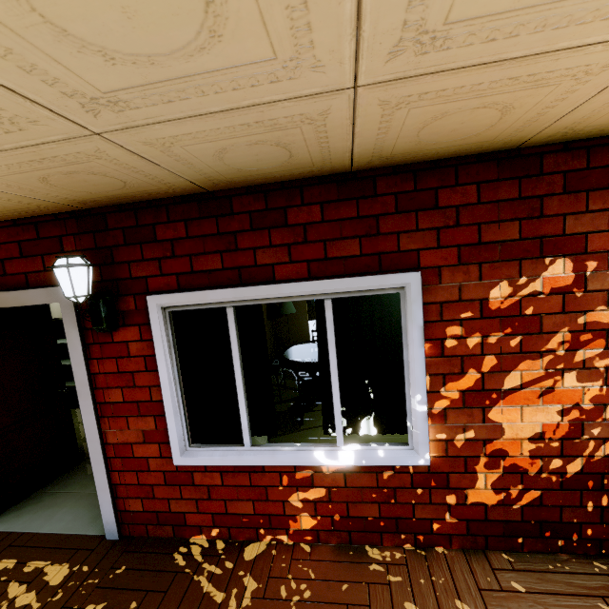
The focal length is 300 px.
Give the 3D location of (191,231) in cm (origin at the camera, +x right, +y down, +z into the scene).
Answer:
(-83, -53, 223)

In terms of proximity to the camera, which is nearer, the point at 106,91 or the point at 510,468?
the point at 106,91

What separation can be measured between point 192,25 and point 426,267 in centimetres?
176

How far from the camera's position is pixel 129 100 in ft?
3.26

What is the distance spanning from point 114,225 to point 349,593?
3104 millimetres

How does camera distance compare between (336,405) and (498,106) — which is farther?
(336,405)

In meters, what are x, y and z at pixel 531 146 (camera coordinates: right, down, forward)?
(1.38, -0.97, 1.86)

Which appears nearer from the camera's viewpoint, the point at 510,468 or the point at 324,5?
the point at 324,5

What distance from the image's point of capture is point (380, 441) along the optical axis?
374 centimetres

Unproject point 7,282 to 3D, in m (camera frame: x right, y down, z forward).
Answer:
(-2.45, -0.18, 2.51)

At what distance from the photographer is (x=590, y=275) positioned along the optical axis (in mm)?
1915

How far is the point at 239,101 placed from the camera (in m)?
1.06

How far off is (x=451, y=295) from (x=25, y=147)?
235 cm

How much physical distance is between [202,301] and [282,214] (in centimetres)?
87

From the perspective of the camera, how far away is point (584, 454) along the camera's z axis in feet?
6.79

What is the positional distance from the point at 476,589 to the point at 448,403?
1192mm

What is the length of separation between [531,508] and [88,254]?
378 centimetres

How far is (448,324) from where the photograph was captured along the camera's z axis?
81.7 inches

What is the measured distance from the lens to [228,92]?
1.00 meters

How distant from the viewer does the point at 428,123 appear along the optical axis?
54.7 inches

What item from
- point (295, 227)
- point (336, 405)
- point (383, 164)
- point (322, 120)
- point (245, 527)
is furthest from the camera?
point (245, 527)

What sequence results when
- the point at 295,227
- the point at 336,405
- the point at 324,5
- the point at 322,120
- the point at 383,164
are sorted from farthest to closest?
the point at 336,405
the point at 295,227
the point at 383,164
the point at 322,120
the point at 324,5

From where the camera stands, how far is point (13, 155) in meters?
1.31
